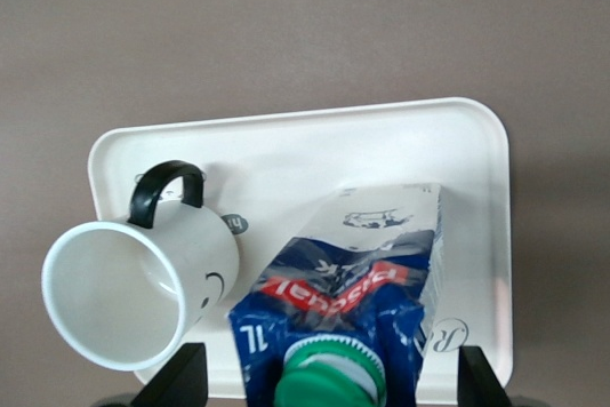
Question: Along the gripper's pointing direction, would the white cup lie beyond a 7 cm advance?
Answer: Yes.

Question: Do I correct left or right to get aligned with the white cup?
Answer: Left.

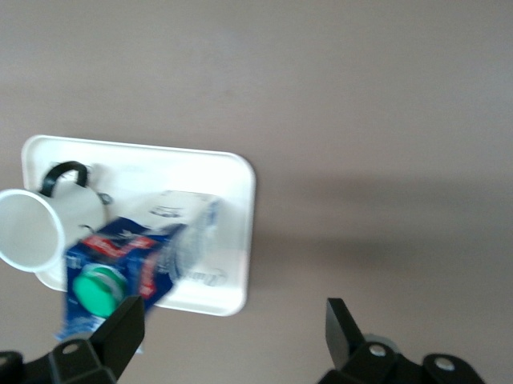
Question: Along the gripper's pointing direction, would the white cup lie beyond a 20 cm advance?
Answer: Yes.

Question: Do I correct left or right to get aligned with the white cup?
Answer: Left.

